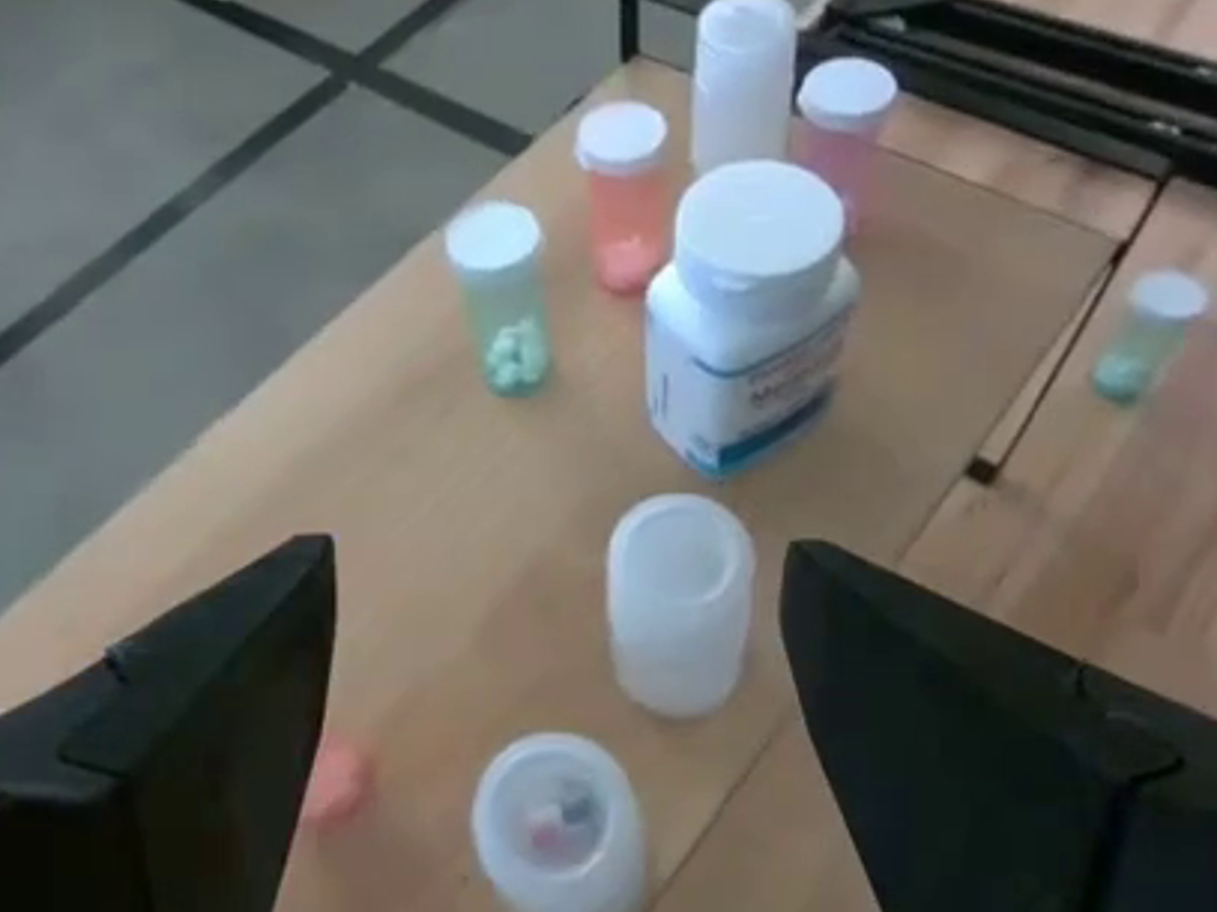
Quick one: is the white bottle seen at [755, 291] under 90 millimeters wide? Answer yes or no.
yes
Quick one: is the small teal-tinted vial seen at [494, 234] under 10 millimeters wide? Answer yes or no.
no
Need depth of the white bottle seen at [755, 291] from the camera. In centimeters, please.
The depth is 22.5 centimeters.
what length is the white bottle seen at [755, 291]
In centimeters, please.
It measures roughly 9.0 centimeters.
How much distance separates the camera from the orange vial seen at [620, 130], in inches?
About 11.4 inches from the camera.
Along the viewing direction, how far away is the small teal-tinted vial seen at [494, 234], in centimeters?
About 27.2 centimeters.
